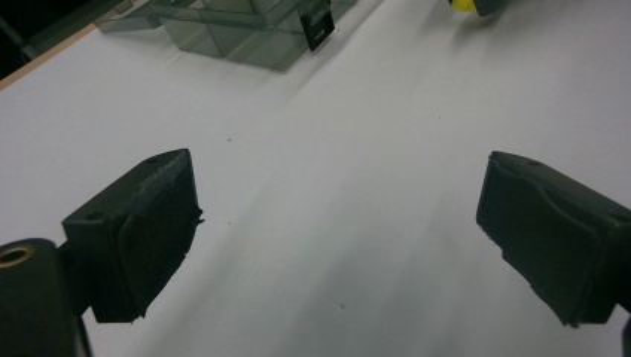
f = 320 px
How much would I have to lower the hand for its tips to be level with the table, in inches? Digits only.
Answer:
1.4
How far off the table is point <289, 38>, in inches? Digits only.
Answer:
0.8
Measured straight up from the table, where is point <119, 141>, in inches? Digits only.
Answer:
0.0
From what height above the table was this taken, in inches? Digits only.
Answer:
4.9
